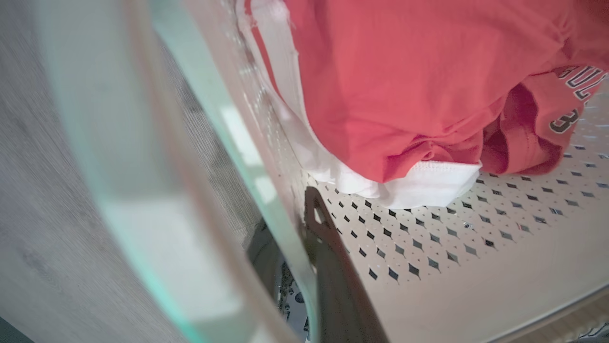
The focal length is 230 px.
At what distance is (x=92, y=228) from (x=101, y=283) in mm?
129

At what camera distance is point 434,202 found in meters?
0.17

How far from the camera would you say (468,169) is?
0.16 meters

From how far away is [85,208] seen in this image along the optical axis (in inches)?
16.41

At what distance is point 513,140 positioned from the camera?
155 millimetres

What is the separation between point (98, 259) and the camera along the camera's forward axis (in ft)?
1.47

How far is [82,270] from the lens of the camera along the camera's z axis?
0.45 metres

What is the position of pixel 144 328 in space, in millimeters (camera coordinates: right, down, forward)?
(-369, 378, 516)

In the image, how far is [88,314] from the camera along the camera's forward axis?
0.48 m

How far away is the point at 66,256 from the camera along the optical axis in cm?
43.1

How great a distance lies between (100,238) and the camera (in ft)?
1.44

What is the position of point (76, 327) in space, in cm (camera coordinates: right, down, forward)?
(-51.9, 36.9, 49.3)

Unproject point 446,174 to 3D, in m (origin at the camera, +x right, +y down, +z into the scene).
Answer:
(0.102, 0.006, 0.163)
